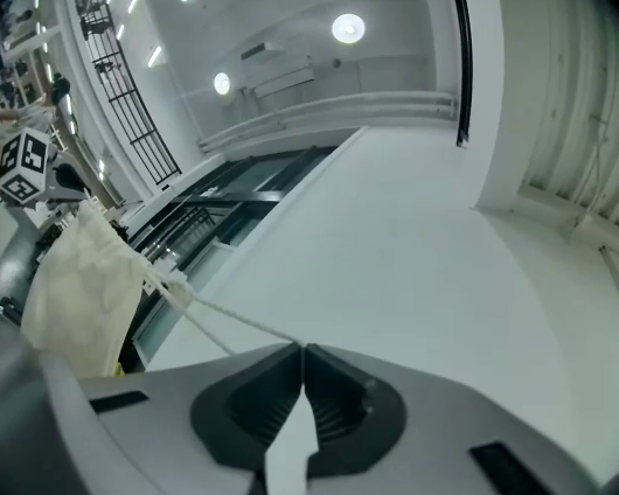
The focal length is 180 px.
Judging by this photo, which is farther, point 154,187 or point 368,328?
point 154,187

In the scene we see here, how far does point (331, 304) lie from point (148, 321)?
1684 millimetres

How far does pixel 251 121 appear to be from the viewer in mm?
3615

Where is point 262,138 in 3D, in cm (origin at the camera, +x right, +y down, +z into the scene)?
(-110.7, -259.9, 372.7)

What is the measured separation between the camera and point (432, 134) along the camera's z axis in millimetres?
1818

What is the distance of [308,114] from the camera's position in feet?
9.92

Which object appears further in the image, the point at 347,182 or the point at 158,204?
the point at 158,204

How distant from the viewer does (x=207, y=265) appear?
1.51m

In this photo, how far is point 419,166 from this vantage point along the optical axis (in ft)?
3.94

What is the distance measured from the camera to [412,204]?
879mm

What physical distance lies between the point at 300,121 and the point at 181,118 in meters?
3.78

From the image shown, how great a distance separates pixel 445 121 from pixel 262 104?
442.5cm

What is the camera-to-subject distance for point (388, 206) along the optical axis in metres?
0.92

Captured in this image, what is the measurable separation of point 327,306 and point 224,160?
5.32 m

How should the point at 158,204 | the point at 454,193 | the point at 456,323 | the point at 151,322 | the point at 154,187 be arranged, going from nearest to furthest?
the point at 456,323 → the point at 454,193 → the point at 151,322 → the point at 158,204 → the point at 154,187

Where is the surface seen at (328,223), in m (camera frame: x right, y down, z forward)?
(0.102, -0.128, 0.922)

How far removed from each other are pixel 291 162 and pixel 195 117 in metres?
4.55

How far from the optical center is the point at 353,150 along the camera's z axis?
176.2 centimetres

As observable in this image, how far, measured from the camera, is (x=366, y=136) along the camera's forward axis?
2.14 metres

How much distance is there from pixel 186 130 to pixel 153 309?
5.48m

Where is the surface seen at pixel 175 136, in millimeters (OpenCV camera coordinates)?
(-3805, -3264, 3843)

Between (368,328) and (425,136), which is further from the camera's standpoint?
(425,136)

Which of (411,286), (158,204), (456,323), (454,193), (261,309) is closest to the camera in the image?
(456,323)
